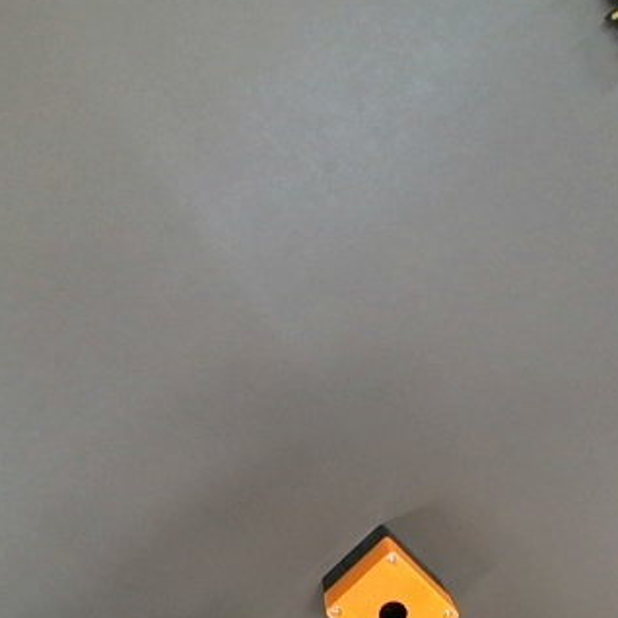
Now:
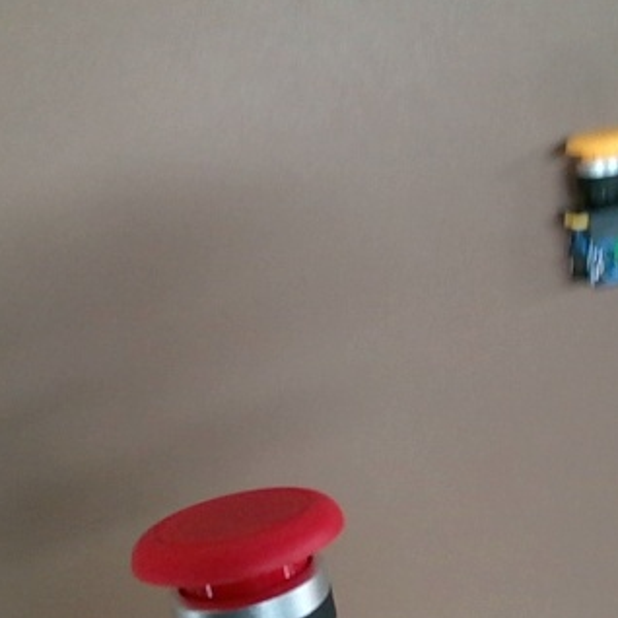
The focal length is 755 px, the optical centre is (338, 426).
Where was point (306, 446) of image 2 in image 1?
[481, 251]
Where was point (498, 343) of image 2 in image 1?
[596, 128]
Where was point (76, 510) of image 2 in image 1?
[335, 350]
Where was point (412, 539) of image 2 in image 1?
[584, 304]
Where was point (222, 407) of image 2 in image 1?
[414, 240]
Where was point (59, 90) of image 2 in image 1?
[253, 56]
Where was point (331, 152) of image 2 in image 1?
[434, 33]
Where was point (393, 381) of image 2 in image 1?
[529, 183]
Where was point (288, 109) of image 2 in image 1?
[397, 15]
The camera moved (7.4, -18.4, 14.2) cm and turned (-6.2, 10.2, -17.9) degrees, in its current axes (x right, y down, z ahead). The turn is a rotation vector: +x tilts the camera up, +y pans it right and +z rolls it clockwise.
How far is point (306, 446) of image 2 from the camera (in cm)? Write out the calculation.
Same point in image 1: (481, 251)
Lens distortion: small
Corrected for the turn = (481, 251) rotated by (6.2, -10.2, 17.9) degrees = (409, 201)
Disparity in y = 201 - 446 = -245 px
Pixels from centre = 201 - 426 = -225 px
Depth = (focal length · move down - pixels from centre · move ahead) / disparity = (755 · (-18.4) - (-225) · 14.2) / (-245) = (-13892 - (-3195)) / (-245) = -10697 / (-245) = 43.7 cm
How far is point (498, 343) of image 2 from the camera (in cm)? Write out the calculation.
Same point in image 1: (596, 128)
Lens distortion: small
Corrected for the turn = (596, 128) rotated by (6.2, -10.2, 17.9) degrees = (552, 124)
Disparity in y = 124 - 343 = -219 px
Pixels from centre = 124 - 426 = -302 px
Depth = (focal length · move down - pixels from centre · move ahead) / disparity = (755 · (-18.4) - (-302) · 14.2) / (-219) = (-13892 - (-4288.4)) / (-219) = -9603.6 / (-219) = 43.9 cm
